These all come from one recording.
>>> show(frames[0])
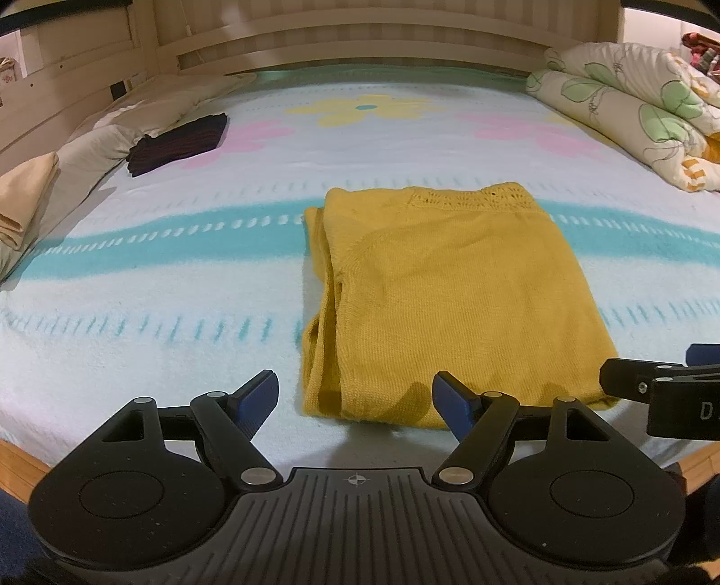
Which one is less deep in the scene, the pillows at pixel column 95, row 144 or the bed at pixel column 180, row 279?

The bed.

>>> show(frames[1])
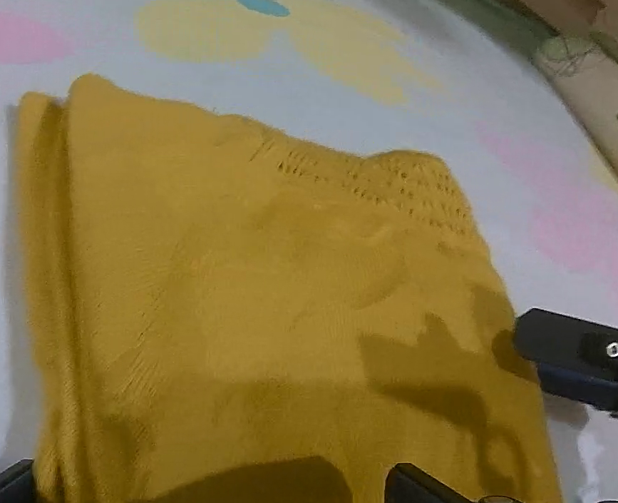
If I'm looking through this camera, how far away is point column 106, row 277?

156 millimeters.

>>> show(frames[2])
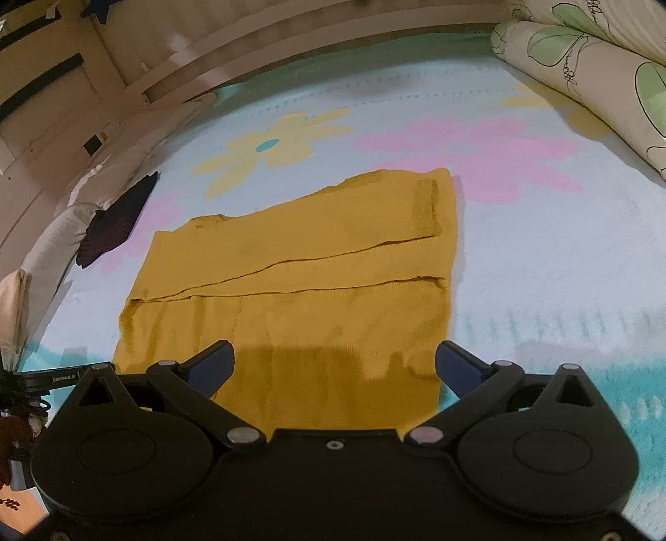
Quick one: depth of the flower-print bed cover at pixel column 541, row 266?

217 millimeters.

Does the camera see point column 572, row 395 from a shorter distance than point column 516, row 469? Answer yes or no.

No.

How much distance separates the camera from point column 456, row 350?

114 millimeters.

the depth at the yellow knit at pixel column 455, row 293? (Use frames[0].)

202 millimeters.

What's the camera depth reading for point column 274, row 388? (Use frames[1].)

159 millimeters.

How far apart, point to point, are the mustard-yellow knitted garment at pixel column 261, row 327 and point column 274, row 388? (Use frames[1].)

21 millimeters.

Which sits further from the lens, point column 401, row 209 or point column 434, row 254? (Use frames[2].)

Point column 401, row 209.

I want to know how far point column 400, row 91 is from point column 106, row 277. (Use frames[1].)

318 millimeters.

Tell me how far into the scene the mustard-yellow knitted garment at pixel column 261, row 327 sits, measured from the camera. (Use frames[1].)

170 millimeters.

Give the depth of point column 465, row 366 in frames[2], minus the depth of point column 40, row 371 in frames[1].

-34 millimeters.

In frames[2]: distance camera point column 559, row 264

211 millimeters.

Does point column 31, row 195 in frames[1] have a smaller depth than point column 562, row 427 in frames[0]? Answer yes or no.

No.

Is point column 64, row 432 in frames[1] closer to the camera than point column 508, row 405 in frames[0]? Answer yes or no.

No.

